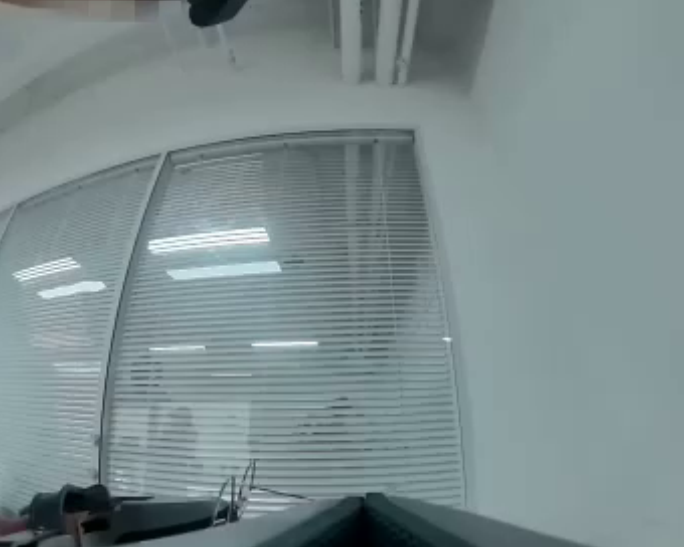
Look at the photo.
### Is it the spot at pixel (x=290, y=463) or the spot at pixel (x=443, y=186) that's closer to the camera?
the spot at pixel (x=290, y=463)

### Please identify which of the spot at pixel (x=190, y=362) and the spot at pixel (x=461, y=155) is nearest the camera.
the spot at pixel (x=190, y=362)

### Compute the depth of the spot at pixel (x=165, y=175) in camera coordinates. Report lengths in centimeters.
around 131 cm

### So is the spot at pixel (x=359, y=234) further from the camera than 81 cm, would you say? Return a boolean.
true

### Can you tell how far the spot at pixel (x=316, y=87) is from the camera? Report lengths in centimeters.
around 149 cm

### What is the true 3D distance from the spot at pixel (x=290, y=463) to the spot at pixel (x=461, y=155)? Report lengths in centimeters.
around 124 cm

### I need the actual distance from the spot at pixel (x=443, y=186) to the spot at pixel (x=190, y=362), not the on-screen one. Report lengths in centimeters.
around 104 cm

